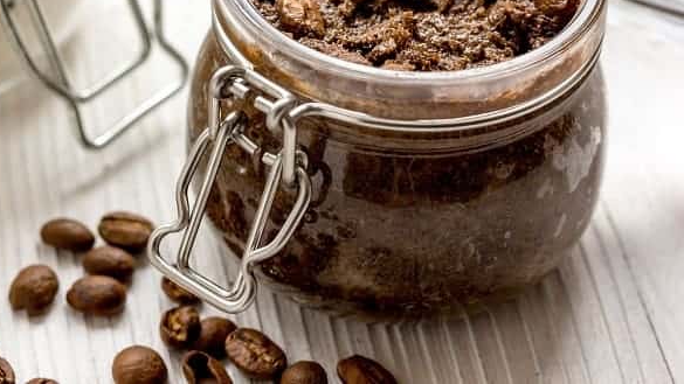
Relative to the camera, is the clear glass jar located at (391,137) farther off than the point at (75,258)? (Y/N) N
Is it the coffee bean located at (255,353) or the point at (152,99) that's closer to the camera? the coffee bean located at (255,353)
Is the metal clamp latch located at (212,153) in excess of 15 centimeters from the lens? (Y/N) Y
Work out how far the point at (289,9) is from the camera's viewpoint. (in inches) 13 inches
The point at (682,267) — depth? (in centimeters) 38 centimeters
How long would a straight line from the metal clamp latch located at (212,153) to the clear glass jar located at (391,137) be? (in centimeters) 3 centimeters
